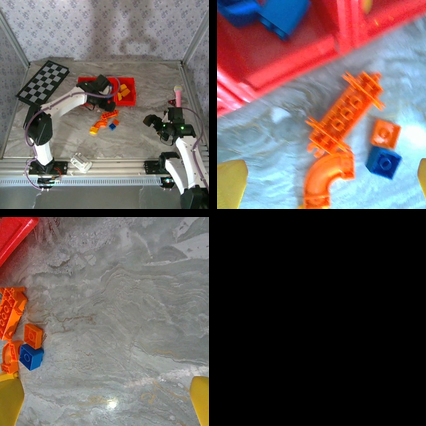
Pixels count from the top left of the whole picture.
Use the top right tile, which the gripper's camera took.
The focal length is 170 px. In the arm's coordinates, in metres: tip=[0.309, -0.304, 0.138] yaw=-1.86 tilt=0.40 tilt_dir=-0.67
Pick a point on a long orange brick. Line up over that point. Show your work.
Long orange brick: at (344, 114)
Going straight down, the gripper lands at: (318, 130)
Error right in the picture ≈ 0.031 m
Error up in the picture ≈ 0.016 m
Picture right, in the arm's axes = (cos(yaw), sin(yaw)) = (cos(-1.86), sin(-1.86)) = (-0.285, -0.958)
Picture up, in the arm's axes = (-sin(yaw), cos(yaw)) = (0.958, -0.285)
Move = error right × picture right + error up × picture up = 0.031 × (-0.285, -0.958) + 0.016 × (0.958, -0.285) = (0.006, -0.034) m
Goal = tip + move = (0.309, -0.304) + (0.006, -0.034) = (0.315, -0.338) m
Distance to move = √(0.006² + (-0.034)²) = 0.035 m
Lined up before the move (within 0.02 m)? 0.035 ≥ 0.02, so no
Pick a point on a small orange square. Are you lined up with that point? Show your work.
Small orange square: at (385, 133)
Going straight down, the gripper lands at: (318, 130)
Error right in the picture ≈ 0.086 m
Error up in the picture ≈ -0.011 m
Picture right, in the arm's axes = (cos(yaw), sin(yaw)) = (cos(-1.86), sin(-1.86)) = (-0.285, -0.958)
Picture up, in the arm's axes = (-sin(yaw), cos(yaw)) = (0.958, -0.285)
Move = error right × picture right + error up × picture up = 0.086 × (-0.285, -0.958) + (-0.011) × (0.958, -0.285) = (-0.035, -0.079) m
Goal = tip + move = (0.309, -0.304) + (-0.035, -0.079) = (0.274, -0.383) m
Distance to move = √((-0.035)² + (-0.079)²) = 0.086 m
Lined up (within 0.02 m)? 0.086 ≥ 0.02, so no
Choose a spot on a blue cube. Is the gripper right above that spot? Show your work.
Blue cube: at (383, 162)
Going straight down, the gripper lands at: (318, 130)
Error right in the picture ≈ 0.079 m
Error up in the picture ≈ -0.043 m
Picture right, in the arm's axes = (cos(yaw), sin(yaw)) = (cos(-1.86), sin(-1.86)) = (-0.285, -0.958)
Picture up, in the arm's axes = (-sin(yaw), cos(yaw)) = (0.958, -0.285)
Move = error right × picture right + error up × picture up = 0.079 × (-0.285, -0.958) + (-0.043) × (0.958, -0.285) = (-0.064, -0.063) m
Goal = tip + move = (0.309, -0.304) + (-0.064, -0.063) = (0.245, -0.367) m
Distance to move = √((-0.064)² + (-0.063)²) = 0.090 m
Lined up (within 0.02 m)? 0.090 ≥ 0.02, so no
